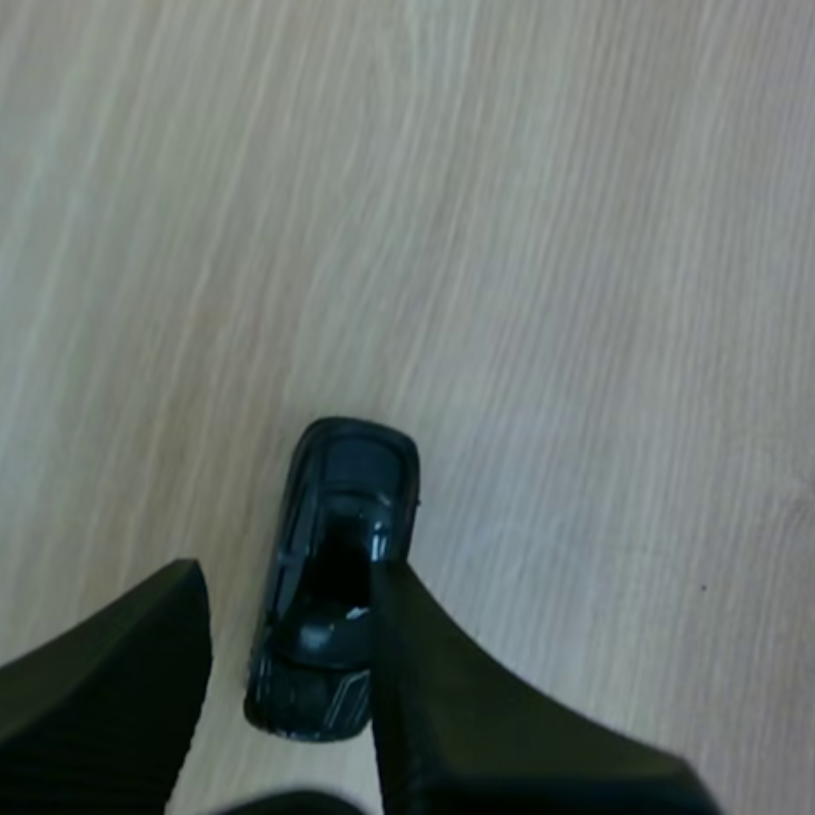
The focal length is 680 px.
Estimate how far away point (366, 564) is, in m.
0.14
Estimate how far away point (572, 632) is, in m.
0.17
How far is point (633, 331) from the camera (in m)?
0.17
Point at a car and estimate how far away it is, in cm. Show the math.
Pixel: (336, 502)
Edges: (300, 738), (367, 422)
Span in the image = sqrt((367 - 300)**2 + (738 - 422)**2) = 323 px
Actual span ~ 6.7 cm
Distance from the camera = focal length * actual span / span in the image = 680 * 6.7 / 323 = 14.1 cm
